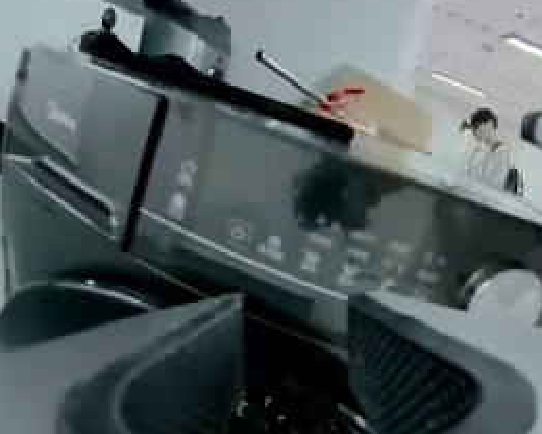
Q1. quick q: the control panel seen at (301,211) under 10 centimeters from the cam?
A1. No.

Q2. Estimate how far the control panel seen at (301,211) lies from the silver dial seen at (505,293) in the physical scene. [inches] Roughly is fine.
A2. 6 inches.

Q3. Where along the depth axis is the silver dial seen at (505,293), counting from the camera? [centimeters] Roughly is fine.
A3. 19 centimeters.

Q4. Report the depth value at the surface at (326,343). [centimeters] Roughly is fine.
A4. 24 centimeters.

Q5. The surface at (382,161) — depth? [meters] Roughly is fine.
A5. 0.22 meters.

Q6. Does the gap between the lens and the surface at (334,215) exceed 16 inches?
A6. No.

